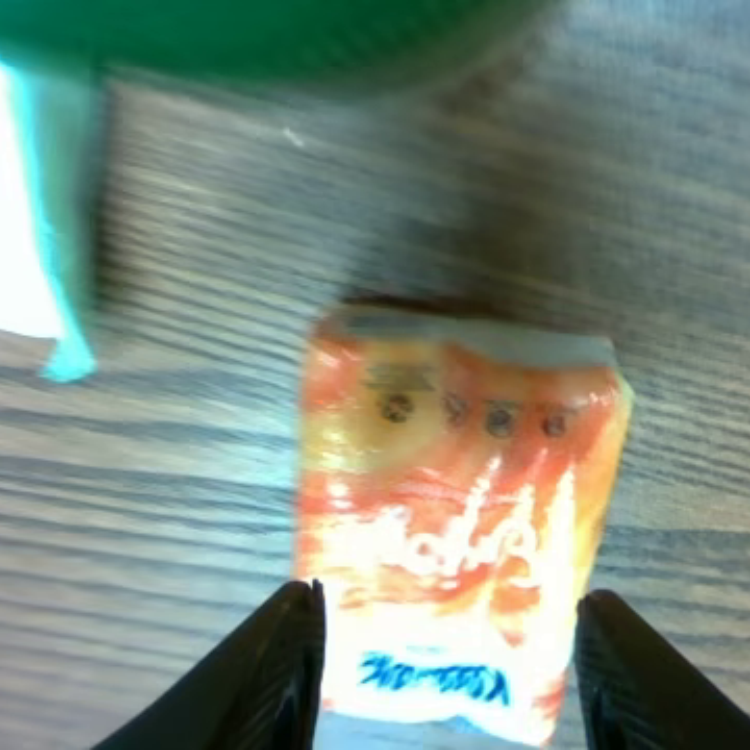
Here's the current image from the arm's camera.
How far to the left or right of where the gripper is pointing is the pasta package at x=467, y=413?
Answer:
Right by 0.1 inches.
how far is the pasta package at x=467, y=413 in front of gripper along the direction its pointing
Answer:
0.8 inches.
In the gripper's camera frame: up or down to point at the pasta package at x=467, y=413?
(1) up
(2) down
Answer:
(1) up
